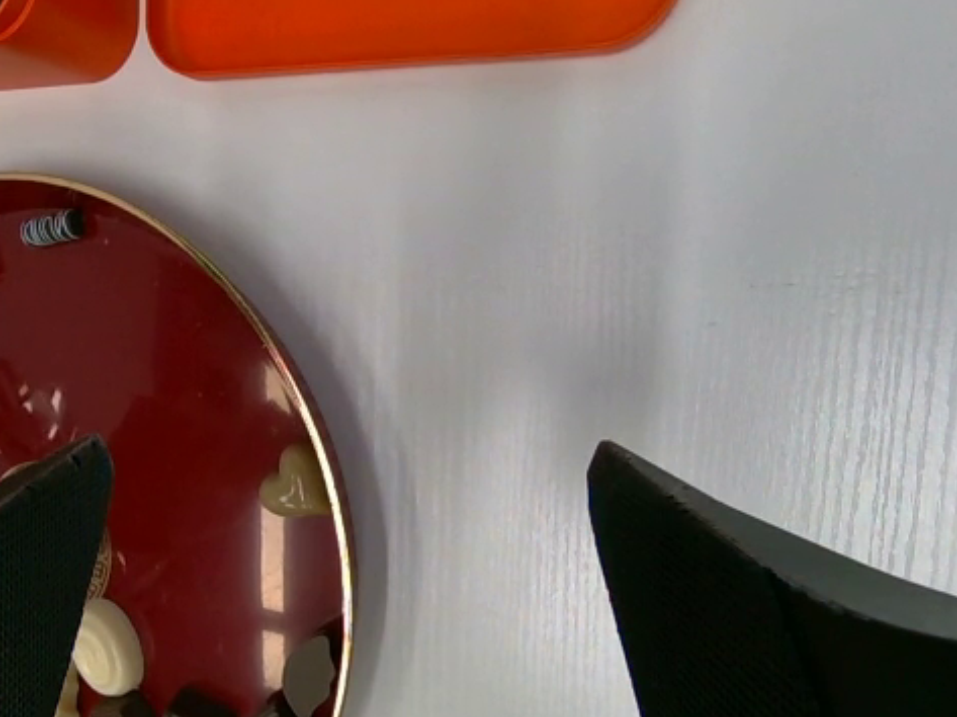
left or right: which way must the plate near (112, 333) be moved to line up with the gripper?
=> right
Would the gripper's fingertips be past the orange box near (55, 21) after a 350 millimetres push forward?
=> Yes
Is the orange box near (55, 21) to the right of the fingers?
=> No
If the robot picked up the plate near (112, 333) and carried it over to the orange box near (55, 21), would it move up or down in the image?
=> up
